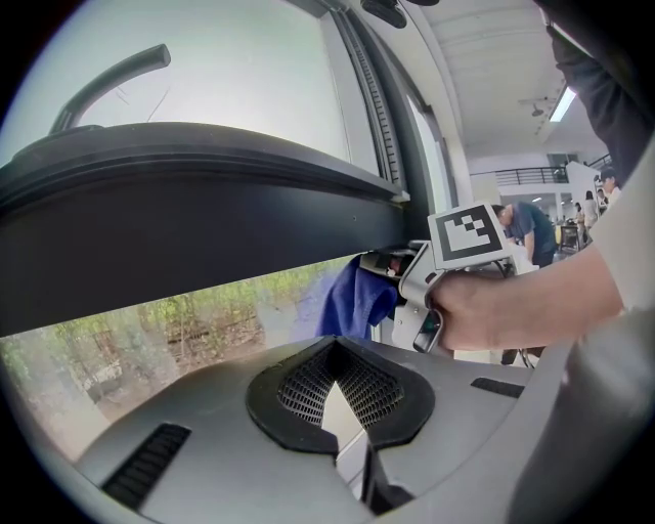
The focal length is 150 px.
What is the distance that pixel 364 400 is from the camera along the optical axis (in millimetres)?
73

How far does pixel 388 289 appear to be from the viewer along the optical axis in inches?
7.03

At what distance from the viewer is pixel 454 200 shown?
1.92m

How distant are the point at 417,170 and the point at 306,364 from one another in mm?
310

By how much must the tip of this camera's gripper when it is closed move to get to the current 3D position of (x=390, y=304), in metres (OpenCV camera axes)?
(0.065, 0.001, 0.075)

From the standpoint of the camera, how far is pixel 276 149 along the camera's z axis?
82 mm

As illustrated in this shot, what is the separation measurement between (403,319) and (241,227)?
16.9 cm

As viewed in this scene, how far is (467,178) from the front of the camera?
5.858ft

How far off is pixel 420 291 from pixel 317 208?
113mm

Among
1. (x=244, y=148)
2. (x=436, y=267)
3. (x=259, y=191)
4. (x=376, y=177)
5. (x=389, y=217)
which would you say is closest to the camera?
(x=244, y=148)

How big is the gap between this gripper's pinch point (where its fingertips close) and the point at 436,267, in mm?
93

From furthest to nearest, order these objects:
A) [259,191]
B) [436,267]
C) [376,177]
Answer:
[376,177] > [436,267] > [259,191]

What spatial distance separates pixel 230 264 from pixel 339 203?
10.7 centimetres

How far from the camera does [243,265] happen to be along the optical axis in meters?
0.09

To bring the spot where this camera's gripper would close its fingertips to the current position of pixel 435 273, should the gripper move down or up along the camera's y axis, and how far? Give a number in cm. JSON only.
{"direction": "up", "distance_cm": 4.3}

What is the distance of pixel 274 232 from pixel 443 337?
0.17m

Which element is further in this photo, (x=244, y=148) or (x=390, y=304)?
(x=390, y=304)

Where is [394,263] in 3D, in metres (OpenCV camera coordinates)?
(0.075, 0.003, 0.178)

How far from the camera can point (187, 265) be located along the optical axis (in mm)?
66

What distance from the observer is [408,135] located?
22.1 cm

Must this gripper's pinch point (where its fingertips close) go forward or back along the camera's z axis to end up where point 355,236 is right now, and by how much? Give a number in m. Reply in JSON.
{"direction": "forward", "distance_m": 0.051}

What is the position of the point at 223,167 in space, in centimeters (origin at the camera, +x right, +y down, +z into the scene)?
(-6.4, -5.5, 7.2)

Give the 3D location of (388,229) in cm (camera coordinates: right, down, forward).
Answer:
(8.1, -4.5, 21.4)

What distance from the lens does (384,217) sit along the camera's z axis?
20.6 centimetres

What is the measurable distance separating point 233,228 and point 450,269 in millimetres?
159

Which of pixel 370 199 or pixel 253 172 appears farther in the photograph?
pixel 370 199

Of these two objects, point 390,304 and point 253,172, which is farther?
point 390,304
